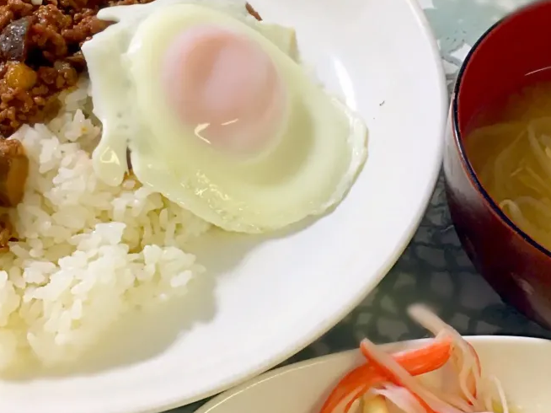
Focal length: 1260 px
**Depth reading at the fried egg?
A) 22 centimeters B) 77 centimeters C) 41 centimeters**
C)

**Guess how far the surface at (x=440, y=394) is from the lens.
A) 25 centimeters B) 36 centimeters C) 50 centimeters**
B)

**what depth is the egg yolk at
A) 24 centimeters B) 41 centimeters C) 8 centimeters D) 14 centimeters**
B)

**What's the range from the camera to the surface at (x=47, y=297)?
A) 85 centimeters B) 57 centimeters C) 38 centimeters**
C)

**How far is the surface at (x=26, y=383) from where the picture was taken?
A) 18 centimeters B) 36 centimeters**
B)

